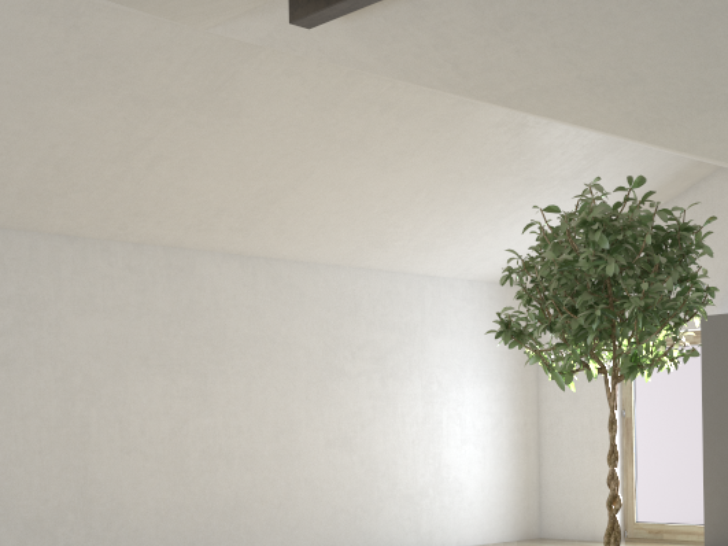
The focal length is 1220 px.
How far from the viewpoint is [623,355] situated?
4075mm

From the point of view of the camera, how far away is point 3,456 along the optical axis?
9.09m

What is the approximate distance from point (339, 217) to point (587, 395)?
3.81m

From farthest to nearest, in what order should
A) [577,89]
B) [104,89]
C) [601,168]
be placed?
[601,168] > [104,89] > [577,89]

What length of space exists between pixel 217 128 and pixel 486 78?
226 centimetres

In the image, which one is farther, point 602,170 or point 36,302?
point 602,170

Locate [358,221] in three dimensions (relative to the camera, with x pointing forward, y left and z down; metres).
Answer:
(10.85, 0.05, -0.44)

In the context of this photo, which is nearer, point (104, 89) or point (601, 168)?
point (104, 89)

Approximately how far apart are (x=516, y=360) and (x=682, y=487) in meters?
2.26

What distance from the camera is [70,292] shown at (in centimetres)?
965

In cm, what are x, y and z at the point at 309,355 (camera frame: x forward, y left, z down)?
(1120, 50, 76)

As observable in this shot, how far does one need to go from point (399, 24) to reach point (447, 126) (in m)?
2.59

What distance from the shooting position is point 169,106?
851cm

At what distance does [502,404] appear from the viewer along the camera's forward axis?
1293 cm

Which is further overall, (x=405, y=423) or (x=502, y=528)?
(x=502, y=528)

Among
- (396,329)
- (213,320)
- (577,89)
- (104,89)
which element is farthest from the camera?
(396,329)

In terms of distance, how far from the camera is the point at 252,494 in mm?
10577

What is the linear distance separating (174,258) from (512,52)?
413 cm

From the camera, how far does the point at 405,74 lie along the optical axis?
771 cm

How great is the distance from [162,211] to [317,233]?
5.25 feet

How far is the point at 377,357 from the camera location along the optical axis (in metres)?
11.8

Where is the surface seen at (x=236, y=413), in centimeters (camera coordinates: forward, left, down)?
(1057, 111, 122)

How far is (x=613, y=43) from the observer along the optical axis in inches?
270
